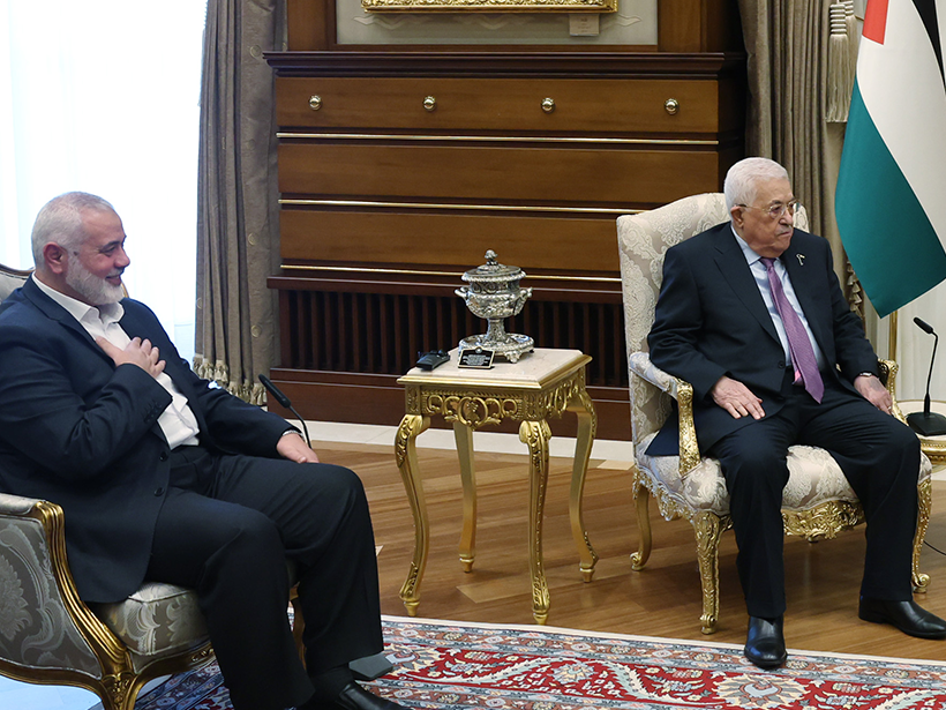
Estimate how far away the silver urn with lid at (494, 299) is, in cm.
409.8
